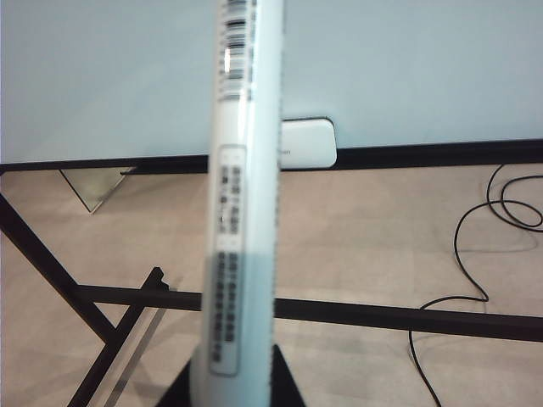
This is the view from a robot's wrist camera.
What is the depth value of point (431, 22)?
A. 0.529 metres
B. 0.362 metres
B
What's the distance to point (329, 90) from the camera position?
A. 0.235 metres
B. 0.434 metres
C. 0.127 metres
B
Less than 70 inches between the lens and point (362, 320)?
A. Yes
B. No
A
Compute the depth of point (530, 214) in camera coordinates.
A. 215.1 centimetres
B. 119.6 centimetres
B
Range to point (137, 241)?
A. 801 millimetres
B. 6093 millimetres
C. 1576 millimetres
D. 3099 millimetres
C
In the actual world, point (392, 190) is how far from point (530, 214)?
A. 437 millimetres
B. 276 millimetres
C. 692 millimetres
A
